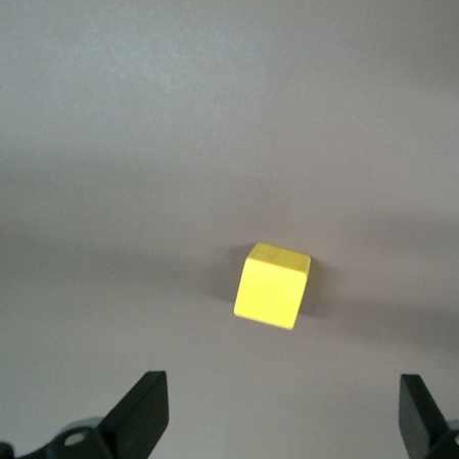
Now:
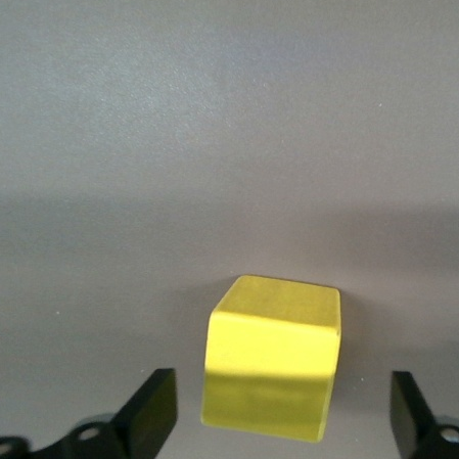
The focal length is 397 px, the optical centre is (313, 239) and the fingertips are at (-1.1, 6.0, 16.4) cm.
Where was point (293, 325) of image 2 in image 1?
[285, 269]
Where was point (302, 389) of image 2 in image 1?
[286, 301]
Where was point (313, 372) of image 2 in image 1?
[292, 293]
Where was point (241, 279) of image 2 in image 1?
[258, 245]
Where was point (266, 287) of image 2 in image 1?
[272, 250]
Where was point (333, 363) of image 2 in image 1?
[302, 290]
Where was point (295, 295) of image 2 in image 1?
[287, 256]
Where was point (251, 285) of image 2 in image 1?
[264, 249]
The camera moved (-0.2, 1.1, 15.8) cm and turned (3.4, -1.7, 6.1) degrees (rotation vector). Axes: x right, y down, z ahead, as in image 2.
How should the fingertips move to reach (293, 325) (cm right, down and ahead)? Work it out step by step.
In image 1: (285, 269)
Lens distortion: small
With the camera's turn undone = (285, 269) rotated by (-3.4, 1.7, -6.1) degrees = (301, 295)
Parallax in y = 295 - 325 = -30 px
Pixels from centre = 295 - 239 = 56 px
Depth = (focal length * move down - pixels from centre * move ahead) / parallax = (397 * 1.1 - 56 * 15.8) / (-30) = (436.7 - 884.8) / (-30) = -448.1 / (-30) = 14.9 cm
Right of the camera = (x - centre x) * depth / focal length = (293 - 313) * 14.9 / 397 = -0.8 cm
Down from the camera = (y - centre y) * depth / focal length = (325 - 239) * 14.9 / 397 = 3.2 cm
From the fingertips = (right, down, depth) - fingertips = (-0.8, 3.2, 14.9) - (-1.1, 6.0, 16.4) = (0.3, -2.8, -1.5) cm
If I closed now, would that point be between the fingertips? no
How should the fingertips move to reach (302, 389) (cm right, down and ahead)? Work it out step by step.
In image 1: (286, 301)
Lens distortion: small
With the camera's turn undone = (286, 301) rotated by (-3.4, 1.7, -6.1) degrees = (306, 327)
Parallax in y = 327 - 389 = -62 px
Pixels from centre = 327 - 239 = 88 px
Depth = (focal length * move down - pixels from centre * move ahead) / parallax = (397 * 1.1 - 88 * 15.8) / (-62) = (436.7 - 1390.4) / (-62) = -953.7 / (-62) = 15.4 cm
Right of the camera = (x - centre x) * depth / focal length = (302 - 313) * 15.4 / 397 = -0.4 cm
Down from the camera = (y - centre y) * depth / focal length = (389 - 239) * 15.4 / 397 = 5.8 cm
From the fingertips = (right, down, depth) - fingertips = (-0.4, 5.8, 15.4) - (-1.1, 6.0, 16.4) = (0.7, -0.2, -1.0) cm
If I closed now, would that point be between the fingertips? yes
